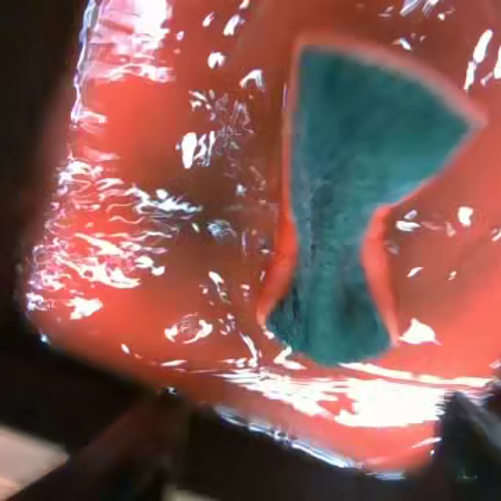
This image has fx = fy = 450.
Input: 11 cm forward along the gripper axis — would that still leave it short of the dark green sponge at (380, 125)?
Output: nope
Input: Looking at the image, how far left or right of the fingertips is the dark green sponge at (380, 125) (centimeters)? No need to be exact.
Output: right by 2 cm
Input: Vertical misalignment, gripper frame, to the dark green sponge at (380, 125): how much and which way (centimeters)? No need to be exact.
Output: up by 5 cm
